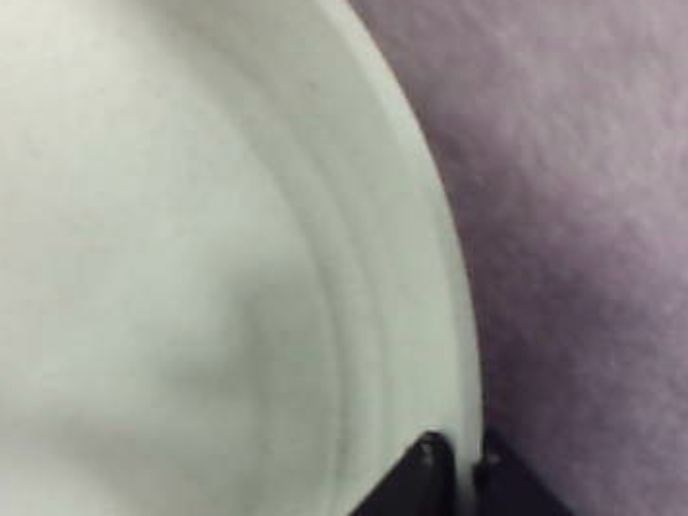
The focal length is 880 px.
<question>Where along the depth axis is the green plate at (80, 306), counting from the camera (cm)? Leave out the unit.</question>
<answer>17.2</answer>
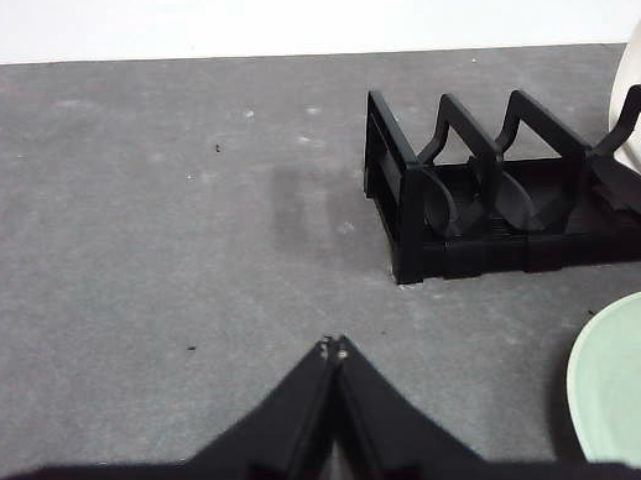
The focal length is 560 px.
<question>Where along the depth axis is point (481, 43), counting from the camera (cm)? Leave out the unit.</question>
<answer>74.3</answer>
